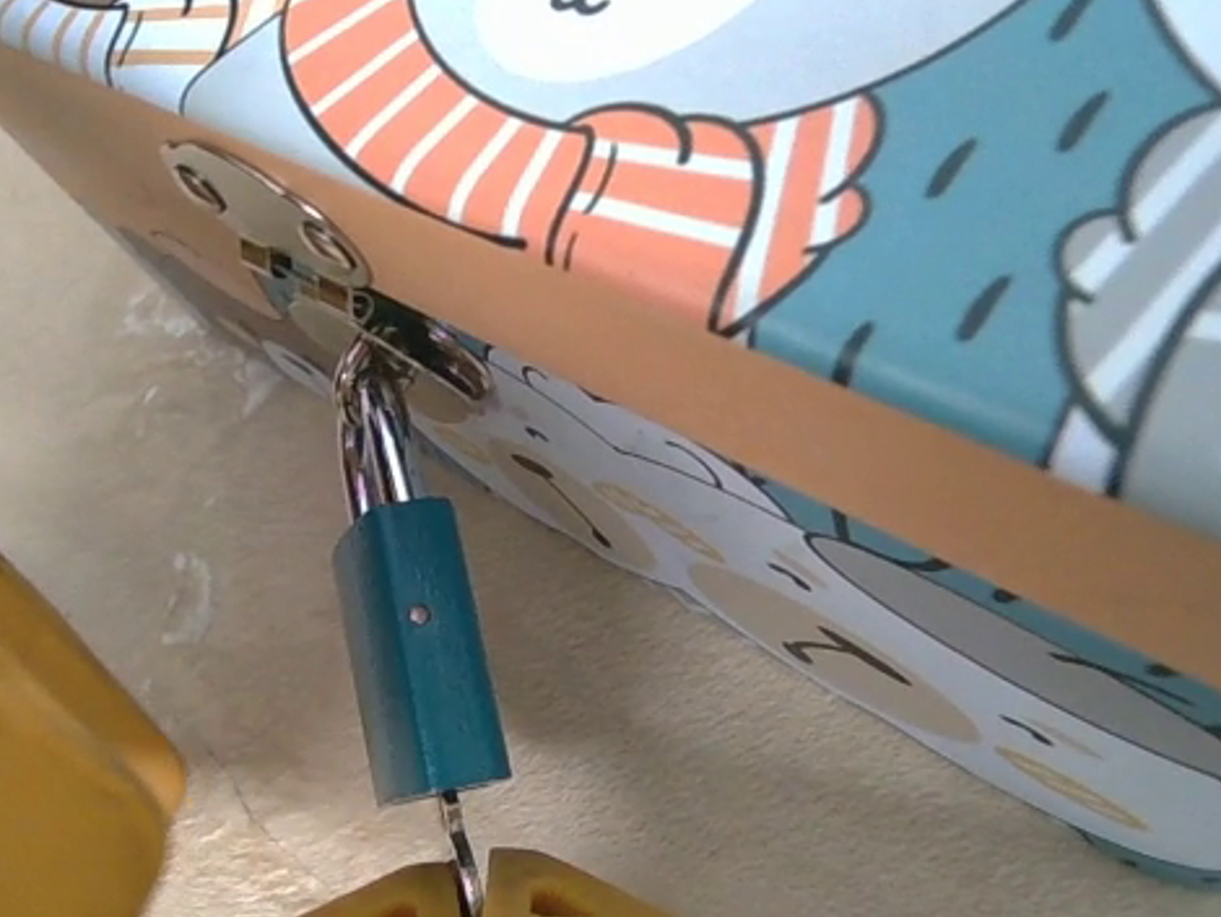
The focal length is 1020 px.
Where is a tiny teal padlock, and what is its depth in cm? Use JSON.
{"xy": [429, 710], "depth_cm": 8.2}
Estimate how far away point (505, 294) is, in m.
0.063
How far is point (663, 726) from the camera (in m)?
0.114
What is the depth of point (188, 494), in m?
0.155
